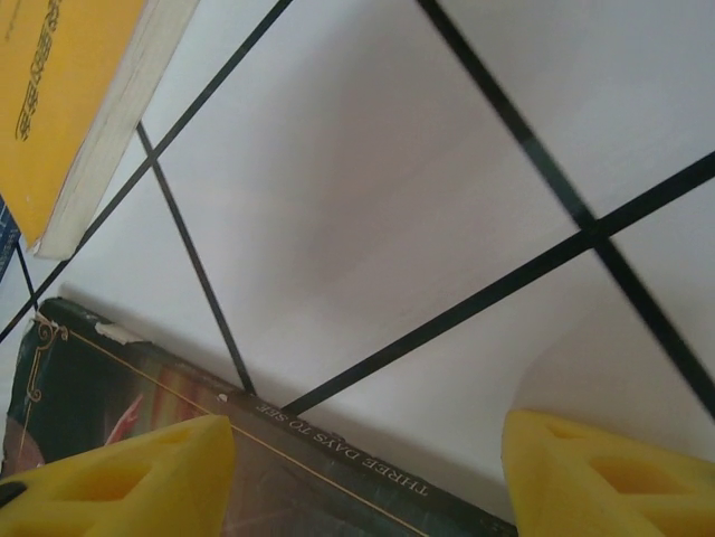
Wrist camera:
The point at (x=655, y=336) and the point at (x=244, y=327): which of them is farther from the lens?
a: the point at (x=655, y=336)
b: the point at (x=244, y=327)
b
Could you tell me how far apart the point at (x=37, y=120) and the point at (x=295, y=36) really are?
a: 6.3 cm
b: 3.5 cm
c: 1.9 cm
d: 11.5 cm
d
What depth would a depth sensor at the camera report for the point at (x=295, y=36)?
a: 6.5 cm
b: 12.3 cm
b
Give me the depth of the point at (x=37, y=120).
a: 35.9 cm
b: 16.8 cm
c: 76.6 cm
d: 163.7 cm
b
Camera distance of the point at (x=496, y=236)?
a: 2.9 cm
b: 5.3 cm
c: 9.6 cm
c
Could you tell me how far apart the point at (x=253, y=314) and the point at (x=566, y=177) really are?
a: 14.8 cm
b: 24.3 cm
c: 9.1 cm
c
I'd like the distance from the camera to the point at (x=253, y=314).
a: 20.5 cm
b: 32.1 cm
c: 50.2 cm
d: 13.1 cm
d
